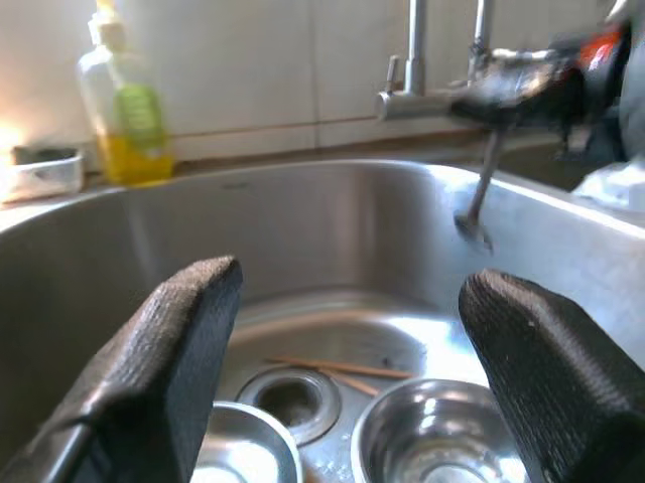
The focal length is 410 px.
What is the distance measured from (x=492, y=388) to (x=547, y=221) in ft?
0.93

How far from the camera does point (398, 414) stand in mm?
347

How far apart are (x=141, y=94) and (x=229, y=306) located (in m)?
0.36

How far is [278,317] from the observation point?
0.50 metres

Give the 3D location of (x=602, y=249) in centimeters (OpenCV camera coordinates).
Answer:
(19.6, 0.6, 28.7)

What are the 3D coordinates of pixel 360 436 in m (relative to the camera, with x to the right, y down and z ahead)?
(0.027, 0.151, 0.312)

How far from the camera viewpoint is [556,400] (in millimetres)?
65

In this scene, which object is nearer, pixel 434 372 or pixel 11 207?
pixel 11 207

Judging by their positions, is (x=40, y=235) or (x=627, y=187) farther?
(x=40, y=235)

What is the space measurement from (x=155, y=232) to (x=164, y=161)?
0.07m

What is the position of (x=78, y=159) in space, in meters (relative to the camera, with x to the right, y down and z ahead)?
(-0.235, -0.077, 0.387)

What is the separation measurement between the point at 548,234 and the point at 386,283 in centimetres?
20.7

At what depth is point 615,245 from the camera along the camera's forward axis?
0.28m

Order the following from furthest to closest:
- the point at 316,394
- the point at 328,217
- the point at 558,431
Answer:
the point at 328,217 > the point at 316,394 > the point at 558,431

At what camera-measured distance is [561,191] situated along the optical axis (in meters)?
0.34

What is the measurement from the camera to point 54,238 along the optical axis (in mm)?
351

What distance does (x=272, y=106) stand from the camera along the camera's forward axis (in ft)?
1.60

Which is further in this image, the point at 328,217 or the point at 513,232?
the point at 328,217

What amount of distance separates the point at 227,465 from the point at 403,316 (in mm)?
251

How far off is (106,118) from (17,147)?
11.7 centimetres

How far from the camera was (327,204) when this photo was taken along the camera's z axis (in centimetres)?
47.8

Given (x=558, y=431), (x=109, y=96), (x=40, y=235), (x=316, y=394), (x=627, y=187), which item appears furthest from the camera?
(x=316, y=394)

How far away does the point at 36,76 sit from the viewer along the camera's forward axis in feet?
1.33
